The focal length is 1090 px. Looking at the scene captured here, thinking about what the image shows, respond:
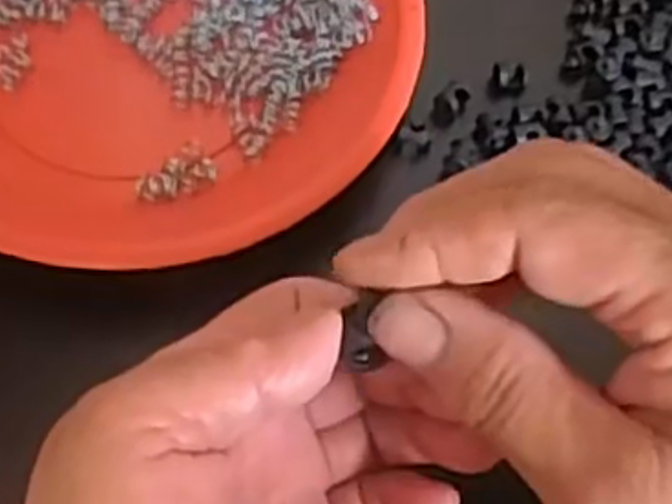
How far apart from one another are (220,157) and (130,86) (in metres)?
0.043

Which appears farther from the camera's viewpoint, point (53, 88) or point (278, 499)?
point (53, 88)

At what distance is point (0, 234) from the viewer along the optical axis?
0.330 meters

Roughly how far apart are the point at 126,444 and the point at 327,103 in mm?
181

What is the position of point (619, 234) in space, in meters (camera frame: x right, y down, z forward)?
(0.053, -0.003, 0.217)

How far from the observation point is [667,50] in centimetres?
40.1

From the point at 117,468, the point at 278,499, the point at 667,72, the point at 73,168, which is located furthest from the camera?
the point at 667,72

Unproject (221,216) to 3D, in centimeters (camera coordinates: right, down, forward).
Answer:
(-3.7, -1.2, 35.4)

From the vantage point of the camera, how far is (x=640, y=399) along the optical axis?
22.3 centimetres

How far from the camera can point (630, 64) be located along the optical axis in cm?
39.6

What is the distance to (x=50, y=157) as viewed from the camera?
0.355 meters

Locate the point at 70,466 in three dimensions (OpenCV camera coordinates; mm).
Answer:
(-54, 44, 218)

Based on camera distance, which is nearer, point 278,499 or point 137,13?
point 278,499

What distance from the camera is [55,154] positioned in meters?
0.357

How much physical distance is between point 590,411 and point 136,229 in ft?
0.571

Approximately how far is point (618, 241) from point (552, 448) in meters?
0.042

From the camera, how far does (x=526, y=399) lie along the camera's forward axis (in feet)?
0.740

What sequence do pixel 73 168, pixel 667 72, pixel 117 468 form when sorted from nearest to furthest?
pixel 117 468, pixel 73 168, pixel 667 72

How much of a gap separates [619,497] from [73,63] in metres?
0.242

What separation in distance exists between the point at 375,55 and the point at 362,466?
148mm

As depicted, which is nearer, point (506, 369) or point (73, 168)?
point (506, 369)

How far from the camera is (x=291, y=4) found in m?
0.390

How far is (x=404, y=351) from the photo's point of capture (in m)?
0.238
